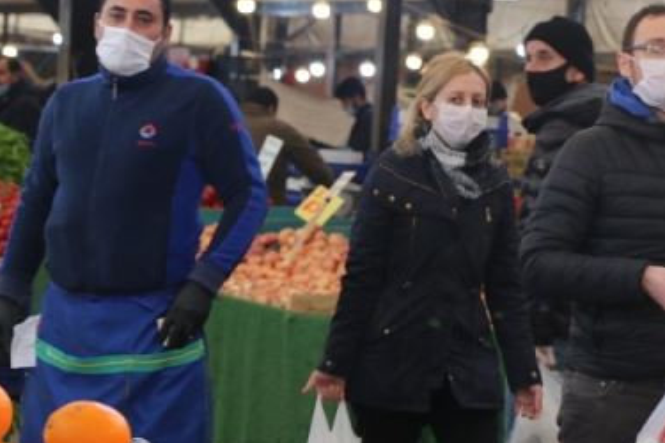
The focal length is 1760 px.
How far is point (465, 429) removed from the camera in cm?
547

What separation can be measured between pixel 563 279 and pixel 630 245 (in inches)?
8.2

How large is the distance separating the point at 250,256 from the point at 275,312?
4.77ft

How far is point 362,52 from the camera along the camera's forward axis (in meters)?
31.8

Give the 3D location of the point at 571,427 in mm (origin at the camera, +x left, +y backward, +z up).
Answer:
(-666, -4869, -576)

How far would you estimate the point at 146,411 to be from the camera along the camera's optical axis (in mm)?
4999

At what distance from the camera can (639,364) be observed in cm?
475

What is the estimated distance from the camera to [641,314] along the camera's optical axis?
4738 mm

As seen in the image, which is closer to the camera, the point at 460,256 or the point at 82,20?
the point at 460,256

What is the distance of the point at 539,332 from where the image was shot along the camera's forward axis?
591 cm

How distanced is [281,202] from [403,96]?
885 cm

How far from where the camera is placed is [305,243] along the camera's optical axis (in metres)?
9.49

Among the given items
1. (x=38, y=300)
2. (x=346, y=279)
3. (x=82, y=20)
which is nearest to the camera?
(x=346, y=279)

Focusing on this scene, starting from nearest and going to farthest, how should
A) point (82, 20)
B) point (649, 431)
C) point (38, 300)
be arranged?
point (649, 431)
point (38, 300)
point (82, 20)

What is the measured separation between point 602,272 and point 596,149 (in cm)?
35

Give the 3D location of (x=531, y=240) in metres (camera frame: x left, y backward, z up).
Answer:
(-0.55, -4.81, -0.05)

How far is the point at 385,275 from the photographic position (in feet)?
18.1

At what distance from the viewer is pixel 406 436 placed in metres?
5.51

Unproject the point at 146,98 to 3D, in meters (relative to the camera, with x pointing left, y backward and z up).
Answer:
(0.54, -5.10, 0.36)

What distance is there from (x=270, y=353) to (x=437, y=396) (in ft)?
9.10

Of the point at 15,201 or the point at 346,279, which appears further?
the point at 15,201

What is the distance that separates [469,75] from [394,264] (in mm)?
646

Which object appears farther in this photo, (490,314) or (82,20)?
(82,20)
